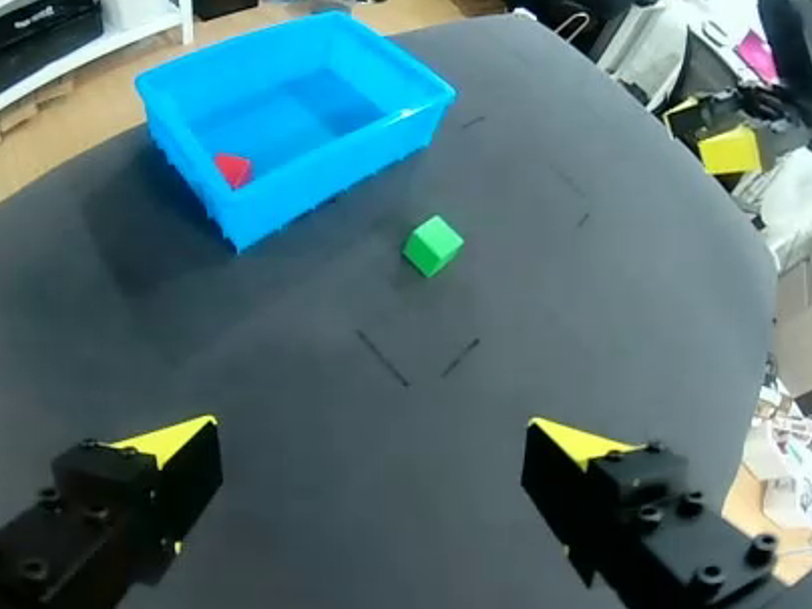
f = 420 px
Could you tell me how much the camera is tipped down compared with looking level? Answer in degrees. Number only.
60
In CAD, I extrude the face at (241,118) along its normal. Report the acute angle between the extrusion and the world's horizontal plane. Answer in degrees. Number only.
85
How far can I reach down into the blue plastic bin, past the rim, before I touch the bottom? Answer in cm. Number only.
7
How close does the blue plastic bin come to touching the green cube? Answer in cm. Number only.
6
